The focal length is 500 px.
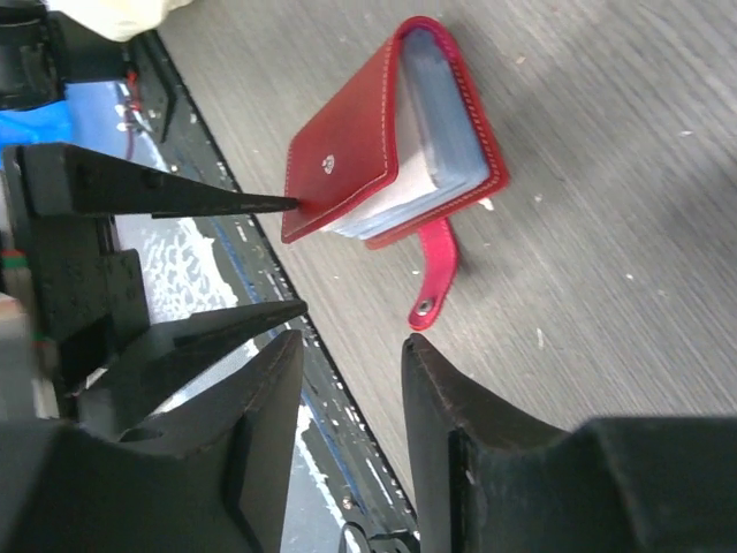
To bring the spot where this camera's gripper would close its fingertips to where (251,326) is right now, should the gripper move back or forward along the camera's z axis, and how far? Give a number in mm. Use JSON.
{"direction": "forward", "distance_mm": 74}

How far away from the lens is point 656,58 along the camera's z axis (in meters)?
0.153

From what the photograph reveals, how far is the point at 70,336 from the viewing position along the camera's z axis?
0.175m

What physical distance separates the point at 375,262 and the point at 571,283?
0.122m

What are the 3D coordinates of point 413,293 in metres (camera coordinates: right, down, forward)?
(0.025, 0.009, 0.274)

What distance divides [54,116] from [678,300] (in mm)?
904

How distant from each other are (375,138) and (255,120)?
0.634ft

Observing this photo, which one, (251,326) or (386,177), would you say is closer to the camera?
(386,177)

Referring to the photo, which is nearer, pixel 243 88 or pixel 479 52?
pixel 479 52

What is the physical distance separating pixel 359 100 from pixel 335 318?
17.6cm

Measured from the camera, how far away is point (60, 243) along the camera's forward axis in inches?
6.50

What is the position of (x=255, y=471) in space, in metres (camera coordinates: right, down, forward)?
(-0.019, 0.033, 0.082)

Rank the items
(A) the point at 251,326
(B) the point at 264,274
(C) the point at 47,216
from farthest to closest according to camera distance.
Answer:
(B) the point at 264,274 > (A) the point at 251,326 > (C) the point at 47,216

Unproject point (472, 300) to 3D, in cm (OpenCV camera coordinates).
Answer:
(5.0, 1.1, 24.2)

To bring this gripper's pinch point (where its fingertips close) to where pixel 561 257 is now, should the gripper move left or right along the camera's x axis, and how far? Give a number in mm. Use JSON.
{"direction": "right", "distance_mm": 82}

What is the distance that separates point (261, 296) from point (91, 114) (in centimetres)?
47.2

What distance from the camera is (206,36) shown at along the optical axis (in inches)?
14.64

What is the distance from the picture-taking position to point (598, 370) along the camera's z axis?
200 mm

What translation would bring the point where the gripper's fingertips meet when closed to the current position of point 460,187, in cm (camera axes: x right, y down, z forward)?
(4.3, -5.6, 5.4)

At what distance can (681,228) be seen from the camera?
161 mm

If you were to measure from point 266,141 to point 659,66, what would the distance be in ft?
0.839

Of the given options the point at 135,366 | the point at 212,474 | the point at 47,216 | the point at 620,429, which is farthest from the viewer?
the point at 135,366

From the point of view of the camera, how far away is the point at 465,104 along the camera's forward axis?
0.203m

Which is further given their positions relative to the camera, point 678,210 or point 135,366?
point 135,366

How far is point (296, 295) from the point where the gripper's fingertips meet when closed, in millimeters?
242

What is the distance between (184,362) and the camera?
0.650 ft

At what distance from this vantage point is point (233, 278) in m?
0.459
